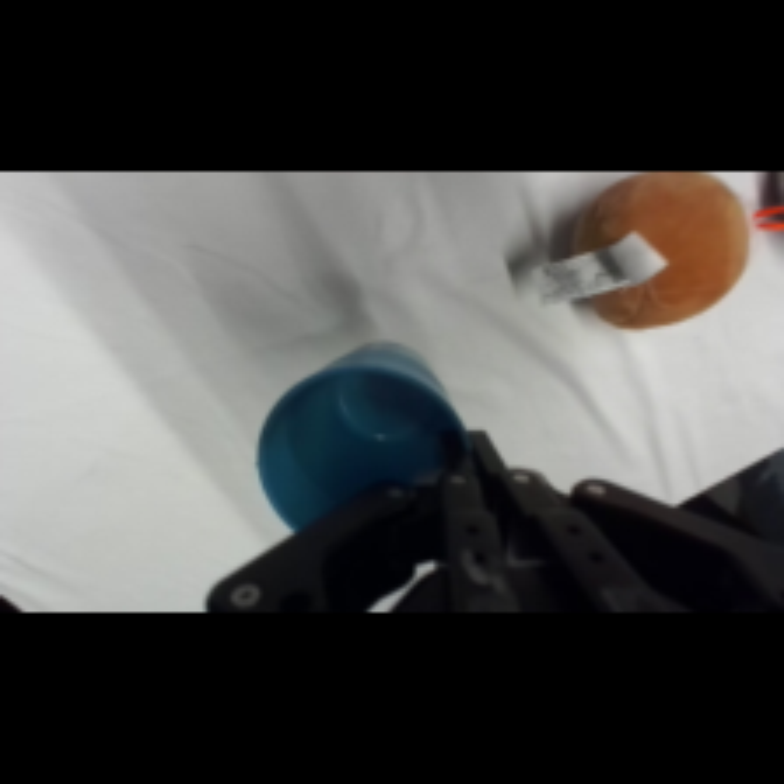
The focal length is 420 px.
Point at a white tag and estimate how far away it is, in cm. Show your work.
Location: (628, 264)
Edge pixels: (539, 292), (655, 252)
Size in the image = √((655 - 539)² + (292 - 252)²) = 123 px
Actual size ≈ 7.1 cm
Distance from the camera = focal length · actual size / size in the image = 420 · 7.1 / 123 = 24.2 cm
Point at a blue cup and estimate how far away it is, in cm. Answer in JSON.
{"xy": [376, 414], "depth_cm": 21.2}
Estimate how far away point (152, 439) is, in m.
0.318
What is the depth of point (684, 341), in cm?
35.4
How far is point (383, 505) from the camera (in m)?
0.108
